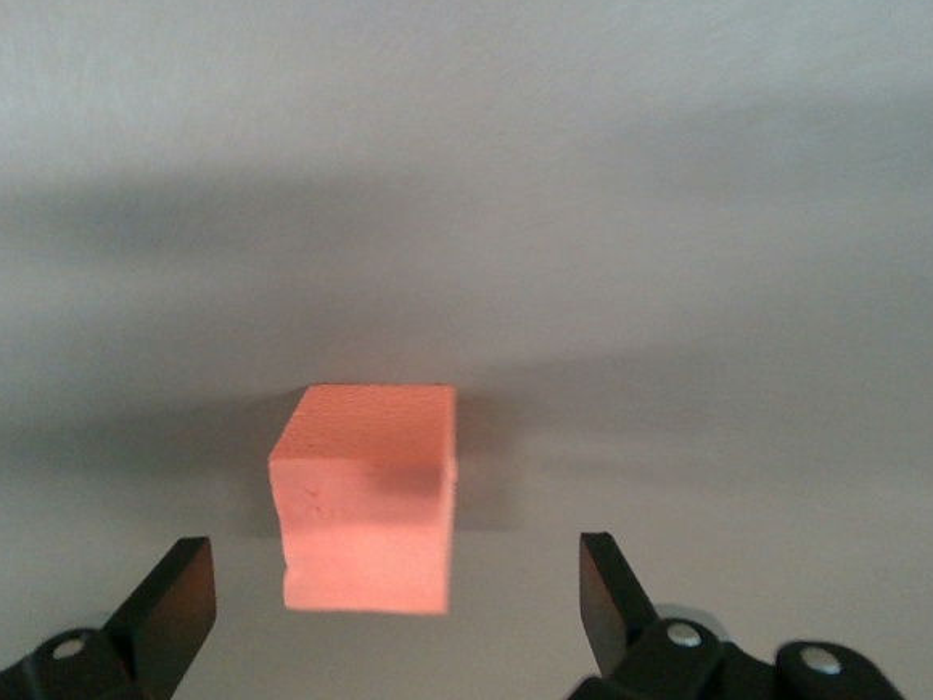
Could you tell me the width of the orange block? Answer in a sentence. I'd say 5.8 cm.
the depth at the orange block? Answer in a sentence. That's 20.1 cm.
